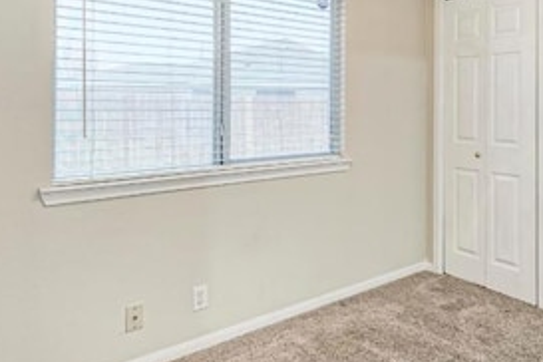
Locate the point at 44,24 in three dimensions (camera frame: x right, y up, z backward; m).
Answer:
(-0.89, 0.66, -2.32)

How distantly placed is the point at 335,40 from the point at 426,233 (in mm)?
1579

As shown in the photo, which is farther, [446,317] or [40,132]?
[446,317]

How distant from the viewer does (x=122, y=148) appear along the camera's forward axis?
102 inches

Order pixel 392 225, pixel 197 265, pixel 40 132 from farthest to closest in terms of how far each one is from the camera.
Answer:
pixel 392 225
pixel 197 265
pixel 40 132

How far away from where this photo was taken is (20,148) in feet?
7.73

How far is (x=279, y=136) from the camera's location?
3.02 metres

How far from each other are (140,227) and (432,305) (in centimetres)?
170

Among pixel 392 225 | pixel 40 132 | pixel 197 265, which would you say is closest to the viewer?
pixel 40 132

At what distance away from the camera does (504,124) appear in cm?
302

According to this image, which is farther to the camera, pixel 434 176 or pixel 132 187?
pixel 434 176

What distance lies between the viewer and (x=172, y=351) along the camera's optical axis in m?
2.81

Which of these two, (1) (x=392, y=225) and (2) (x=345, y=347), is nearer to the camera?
(2) (x=345, y=347)

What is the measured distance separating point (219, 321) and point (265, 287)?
28cm

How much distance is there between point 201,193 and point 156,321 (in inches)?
24.0

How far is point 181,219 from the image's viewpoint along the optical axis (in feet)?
9.03

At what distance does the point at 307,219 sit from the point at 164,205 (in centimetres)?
85

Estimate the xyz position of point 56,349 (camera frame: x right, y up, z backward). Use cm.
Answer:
(-82, -66, -255)

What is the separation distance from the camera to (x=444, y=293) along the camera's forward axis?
327 centimetres

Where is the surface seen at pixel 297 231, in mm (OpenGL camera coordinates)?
(182, -279, -3114)

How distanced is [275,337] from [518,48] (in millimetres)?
2158

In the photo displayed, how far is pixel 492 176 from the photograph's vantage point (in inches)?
125

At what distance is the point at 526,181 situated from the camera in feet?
9.64
